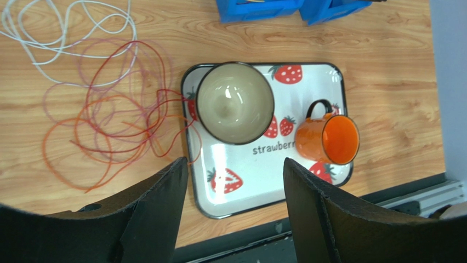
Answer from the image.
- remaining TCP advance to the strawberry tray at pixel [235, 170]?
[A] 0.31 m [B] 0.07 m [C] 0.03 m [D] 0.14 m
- D
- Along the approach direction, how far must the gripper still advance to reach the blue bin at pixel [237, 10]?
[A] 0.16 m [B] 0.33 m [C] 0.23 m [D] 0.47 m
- B
